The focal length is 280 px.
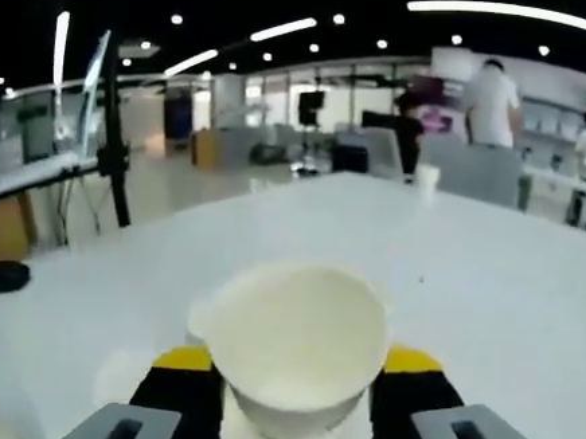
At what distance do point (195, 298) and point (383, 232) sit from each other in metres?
0.359

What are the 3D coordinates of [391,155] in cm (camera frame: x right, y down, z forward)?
(75.7, -49.6, 205.5)

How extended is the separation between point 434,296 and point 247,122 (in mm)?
5781

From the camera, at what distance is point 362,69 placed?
16.757 ft

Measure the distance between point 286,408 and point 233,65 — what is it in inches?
246.53

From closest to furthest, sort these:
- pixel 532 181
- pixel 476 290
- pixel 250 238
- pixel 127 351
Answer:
pixel 127 351
pixel 476 290
pixel 250 238
pixel 532 181

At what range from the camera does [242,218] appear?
58.7 centimetres

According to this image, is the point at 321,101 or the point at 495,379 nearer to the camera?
the point at 495,379

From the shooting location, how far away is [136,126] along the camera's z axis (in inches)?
208.13

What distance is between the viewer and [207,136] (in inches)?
201.27

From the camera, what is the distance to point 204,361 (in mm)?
90

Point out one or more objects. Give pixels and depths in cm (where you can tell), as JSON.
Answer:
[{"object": "white table", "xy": [522, 283], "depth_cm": 32.6}, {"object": "white paper cup", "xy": [299, 343]}]

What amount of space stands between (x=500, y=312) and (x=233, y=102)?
5.974 m

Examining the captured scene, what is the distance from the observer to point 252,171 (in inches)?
206.02

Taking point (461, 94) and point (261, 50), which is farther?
point (261, 50)

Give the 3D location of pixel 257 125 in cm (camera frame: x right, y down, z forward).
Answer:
(-73.7, -195.2, 565.2)

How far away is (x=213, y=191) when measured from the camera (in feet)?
13.118

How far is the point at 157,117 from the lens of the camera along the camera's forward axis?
211.78 inches
